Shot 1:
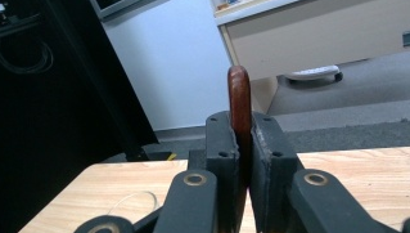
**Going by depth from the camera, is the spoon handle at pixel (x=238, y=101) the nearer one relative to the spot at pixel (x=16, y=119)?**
Yes.

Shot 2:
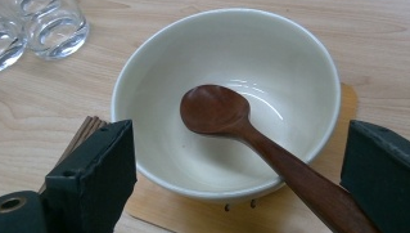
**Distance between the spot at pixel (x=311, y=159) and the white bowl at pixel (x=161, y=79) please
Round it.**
About 0.1 m.

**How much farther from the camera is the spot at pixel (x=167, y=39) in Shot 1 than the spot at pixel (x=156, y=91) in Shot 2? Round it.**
1.4 m.

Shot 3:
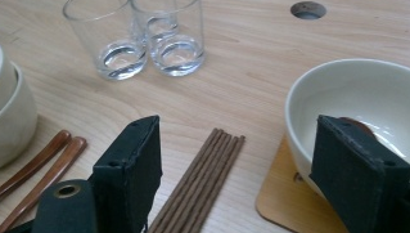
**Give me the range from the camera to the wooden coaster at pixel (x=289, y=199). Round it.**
About 0.2 m.

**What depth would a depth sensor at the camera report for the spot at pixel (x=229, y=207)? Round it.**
About 0.2 m.

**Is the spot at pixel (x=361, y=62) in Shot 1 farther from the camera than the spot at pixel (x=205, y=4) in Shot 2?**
Yes.

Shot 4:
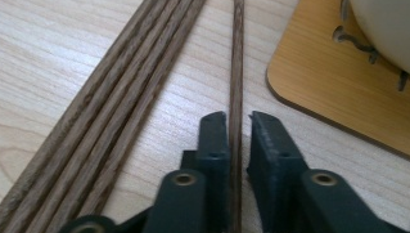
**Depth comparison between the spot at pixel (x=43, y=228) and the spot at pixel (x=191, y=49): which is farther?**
The spot at pixel (x=191, y=49).

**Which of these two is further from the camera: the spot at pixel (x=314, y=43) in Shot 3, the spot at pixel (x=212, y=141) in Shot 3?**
The spot at pixel (x=314, y=43) in Shot 3.

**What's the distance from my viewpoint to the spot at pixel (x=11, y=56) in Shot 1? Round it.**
About 1.4 m.

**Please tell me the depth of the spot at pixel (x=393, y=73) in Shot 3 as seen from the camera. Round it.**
About 0.2 m.

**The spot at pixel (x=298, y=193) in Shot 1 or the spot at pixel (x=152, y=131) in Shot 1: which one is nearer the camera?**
The spot at pixel (x=298, y=193) in Shot 1.

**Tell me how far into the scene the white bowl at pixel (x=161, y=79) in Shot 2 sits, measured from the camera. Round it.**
About 0.2 m.

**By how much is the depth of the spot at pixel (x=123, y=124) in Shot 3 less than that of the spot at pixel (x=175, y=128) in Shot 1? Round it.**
1.7 m.

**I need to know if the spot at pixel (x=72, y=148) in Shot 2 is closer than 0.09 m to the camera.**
No.

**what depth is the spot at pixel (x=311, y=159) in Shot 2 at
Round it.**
About 0.1 m.

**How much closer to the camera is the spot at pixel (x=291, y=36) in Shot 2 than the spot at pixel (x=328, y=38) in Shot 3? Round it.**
0.2 m.

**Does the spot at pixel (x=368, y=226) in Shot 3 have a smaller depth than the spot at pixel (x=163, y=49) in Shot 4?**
Yes.

